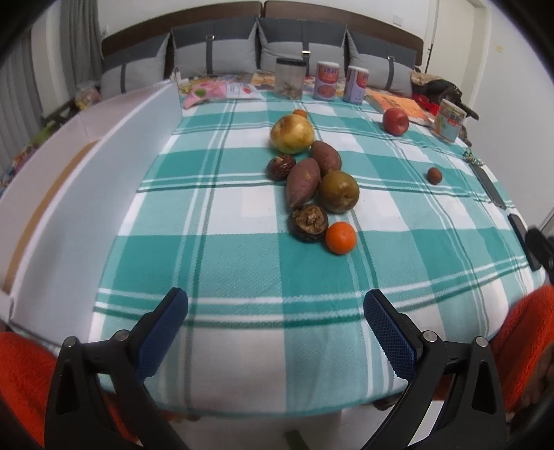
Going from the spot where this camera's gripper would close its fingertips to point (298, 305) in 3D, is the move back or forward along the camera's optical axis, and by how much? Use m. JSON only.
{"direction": "forward", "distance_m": 0.048}

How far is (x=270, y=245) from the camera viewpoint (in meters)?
0.22

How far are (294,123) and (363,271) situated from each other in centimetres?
22.0

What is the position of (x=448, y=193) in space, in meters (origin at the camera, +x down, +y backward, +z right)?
(-0.066, -0.296, 0.324)

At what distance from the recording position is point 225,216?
0.24 metres

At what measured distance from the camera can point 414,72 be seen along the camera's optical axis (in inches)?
38.56

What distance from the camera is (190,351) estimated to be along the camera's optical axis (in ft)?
0.48

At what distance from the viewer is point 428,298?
178 millimetres

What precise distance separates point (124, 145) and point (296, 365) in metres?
0.32

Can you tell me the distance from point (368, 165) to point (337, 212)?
0.14 metres

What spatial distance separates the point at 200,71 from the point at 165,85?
3.221 ft

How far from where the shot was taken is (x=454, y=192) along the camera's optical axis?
0.983 feet

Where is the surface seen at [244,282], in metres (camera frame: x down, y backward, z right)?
(0.049, -0.191, -0.028)

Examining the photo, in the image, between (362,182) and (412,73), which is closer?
(362,182)

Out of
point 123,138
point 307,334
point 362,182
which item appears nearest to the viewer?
point 307,334

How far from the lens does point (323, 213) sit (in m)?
0.22

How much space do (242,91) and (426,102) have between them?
1.31 metres

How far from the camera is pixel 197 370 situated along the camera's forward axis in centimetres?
13.8

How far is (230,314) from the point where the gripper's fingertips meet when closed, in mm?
67

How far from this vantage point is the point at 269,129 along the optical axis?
378 mm

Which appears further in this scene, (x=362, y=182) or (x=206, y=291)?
(x=362, y=182)

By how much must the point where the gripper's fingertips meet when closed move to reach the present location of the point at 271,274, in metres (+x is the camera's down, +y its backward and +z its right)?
(0.008, -0.066, -0.003)

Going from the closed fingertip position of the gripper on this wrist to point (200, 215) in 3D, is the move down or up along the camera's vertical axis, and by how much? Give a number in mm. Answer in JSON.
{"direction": "up", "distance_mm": 51}

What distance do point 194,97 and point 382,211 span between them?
1.688ft

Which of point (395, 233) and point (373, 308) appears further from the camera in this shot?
point (395, 233)

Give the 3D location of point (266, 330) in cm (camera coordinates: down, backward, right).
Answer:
(8.4, -16.4, -0.7)

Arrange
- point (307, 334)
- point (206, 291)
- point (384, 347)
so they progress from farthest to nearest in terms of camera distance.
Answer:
1. point (206, 291)
2. point (307, 334)
3. point (384, 347)
